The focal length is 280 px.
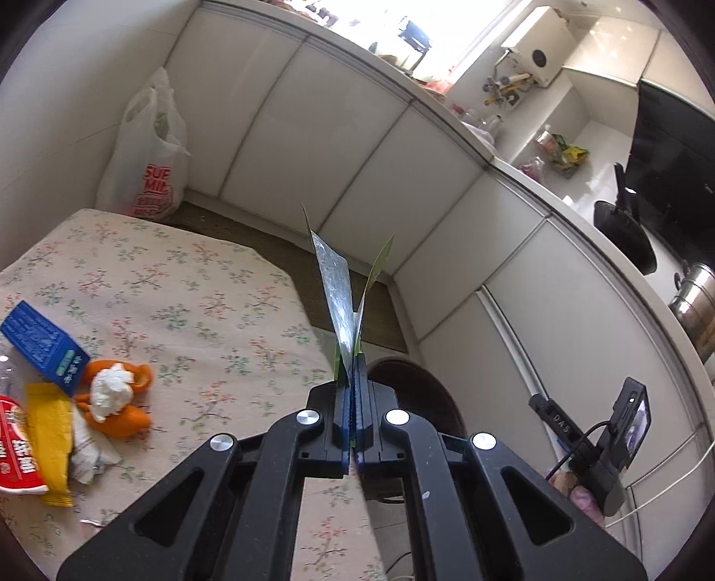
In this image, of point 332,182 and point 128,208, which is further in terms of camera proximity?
point 332,182

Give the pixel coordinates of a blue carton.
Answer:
(43, 344)

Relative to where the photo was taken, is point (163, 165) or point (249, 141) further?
point (249, 141)

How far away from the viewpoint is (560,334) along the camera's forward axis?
53.1 cm

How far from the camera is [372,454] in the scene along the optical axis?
67 mm

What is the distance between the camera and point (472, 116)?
1132mm

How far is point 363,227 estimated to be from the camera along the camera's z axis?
1.06 meters

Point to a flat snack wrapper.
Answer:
(338, 291)

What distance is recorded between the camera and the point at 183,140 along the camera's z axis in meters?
0.63

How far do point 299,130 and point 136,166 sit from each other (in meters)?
0.52

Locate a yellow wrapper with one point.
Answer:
[51,442]

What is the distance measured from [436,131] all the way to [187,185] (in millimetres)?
906

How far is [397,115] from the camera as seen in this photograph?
2.510 feet

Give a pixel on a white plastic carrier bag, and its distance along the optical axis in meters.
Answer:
[145, 151], 0.520 meters

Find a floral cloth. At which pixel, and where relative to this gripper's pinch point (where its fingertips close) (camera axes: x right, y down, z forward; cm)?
(187,294), offset (-24.7, -3.7, 23.2)

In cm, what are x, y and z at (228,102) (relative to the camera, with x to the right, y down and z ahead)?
(-38.8, -60.9, 64.3)

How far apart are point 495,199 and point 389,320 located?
642mm

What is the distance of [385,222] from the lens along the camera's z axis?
1.05m

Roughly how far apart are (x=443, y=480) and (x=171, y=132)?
924mm

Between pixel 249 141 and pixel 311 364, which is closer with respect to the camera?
pixel 311 364

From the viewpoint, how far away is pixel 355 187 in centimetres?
93.6

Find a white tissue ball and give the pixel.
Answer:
(109,393)

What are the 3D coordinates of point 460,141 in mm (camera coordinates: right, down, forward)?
(396, -564, 841)
